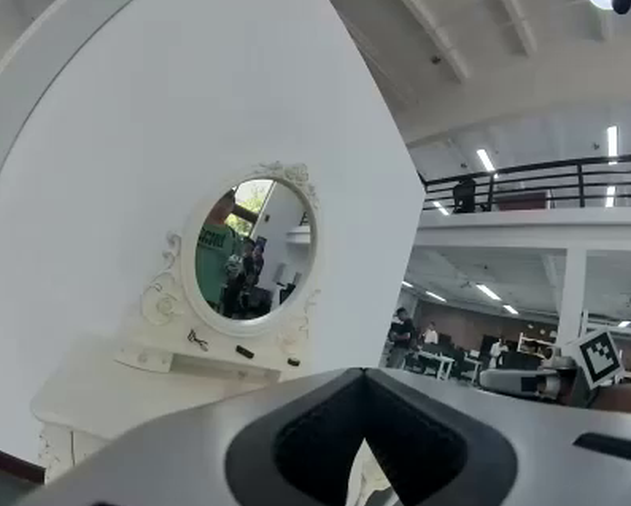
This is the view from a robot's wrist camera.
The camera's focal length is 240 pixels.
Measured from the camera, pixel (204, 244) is 770 mm away.
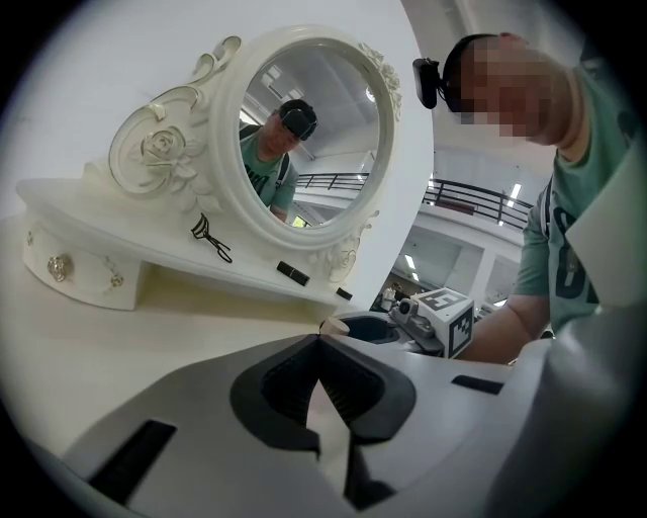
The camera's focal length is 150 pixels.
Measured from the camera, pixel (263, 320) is 330 mm away.
